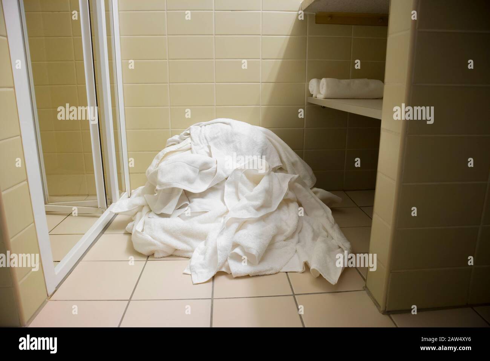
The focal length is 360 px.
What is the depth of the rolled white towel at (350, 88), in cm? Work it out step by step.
Opposite edges: (318, 88), (384, 89)
Physical size ≈ 32.6 cm
Size in the image = √((384 - 318)² + (89 - 88)²) = 66 px
Distance = focal length · physical size / size in the image = 360 · 32.6 / 66 = 177.8 cm
